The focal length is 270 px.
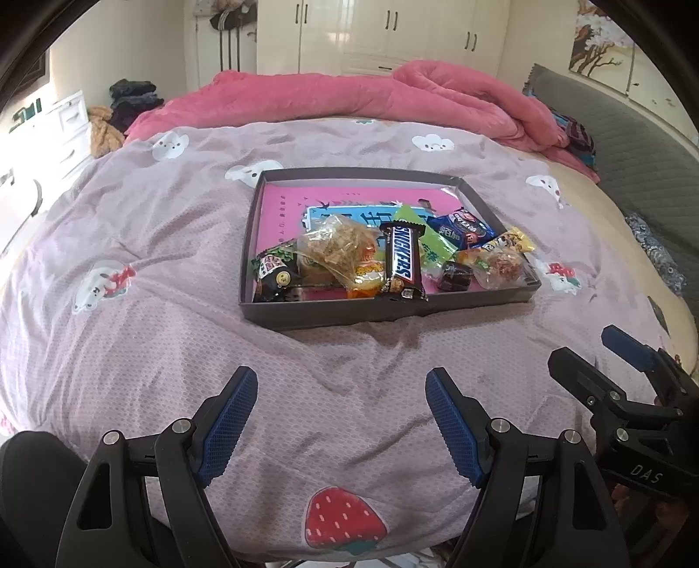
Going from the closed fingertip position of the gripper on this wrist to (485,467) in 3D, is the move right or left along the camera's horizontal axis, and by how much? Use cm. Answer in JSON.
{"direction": "right", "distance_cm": 4.0}

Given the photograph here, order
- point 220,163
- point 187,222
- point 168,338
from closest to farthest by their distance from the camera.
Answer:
point 168,338 < point 187,222 < point 220,163

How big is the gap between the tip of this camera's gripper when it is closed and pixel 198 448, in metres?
0.08

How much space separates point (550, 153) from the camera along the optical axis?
86.4 cm

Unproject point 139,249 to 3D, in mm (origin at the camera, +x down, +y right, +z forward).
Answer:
(-62, -253, 259)

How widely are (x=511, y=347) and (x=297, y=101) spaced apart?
74.0 cm

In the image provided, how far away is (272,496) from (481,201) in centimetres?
41.6

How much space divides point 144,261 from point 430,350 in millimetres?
320

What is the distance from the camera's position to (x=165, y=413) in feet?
0.53

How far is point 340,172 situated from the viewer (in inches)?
13.78

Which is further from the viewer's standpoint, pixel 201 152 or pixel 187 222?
pixel 201 152

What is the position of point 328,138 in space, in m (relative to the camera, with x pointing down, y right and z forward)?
(-0.313, -0.031, 0.459)

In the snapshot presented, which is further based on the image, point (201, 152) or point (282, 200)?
point (201, 152)

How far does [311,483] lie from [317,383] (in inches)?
2.95

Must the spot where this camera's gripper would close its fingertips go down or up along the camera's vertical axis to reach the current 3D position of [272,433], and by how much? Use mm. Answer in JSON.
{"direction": "down", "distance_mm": 58}

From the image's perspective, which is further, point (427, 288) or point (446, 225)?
point (446, 225)

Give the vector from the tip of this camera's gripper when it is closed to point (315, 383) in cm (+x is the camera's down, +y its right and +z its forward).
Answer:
(2.8, -2.1, 6.3)

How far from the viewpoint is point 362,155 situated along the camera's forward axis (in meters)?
0.42

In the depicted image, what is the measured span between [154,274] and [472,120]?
0.93m

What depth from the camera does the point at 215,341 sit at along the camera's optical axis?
197 millimetres

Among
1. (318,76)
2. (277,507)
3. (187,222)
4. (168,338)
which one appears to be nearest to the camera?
(277,507)

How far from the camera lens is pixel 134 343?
188mm

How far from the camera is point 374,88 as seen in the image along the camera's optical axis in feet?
2.01

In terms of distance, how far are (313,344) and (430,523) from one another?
17.2 centimetres

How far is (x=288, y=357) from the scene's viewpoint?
7.94 inches

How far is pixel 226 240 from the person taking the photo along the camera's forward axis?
270 millimetres

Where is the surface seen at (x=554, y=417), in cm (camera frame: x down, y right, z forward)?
(10.8, 19.4, 17.4)
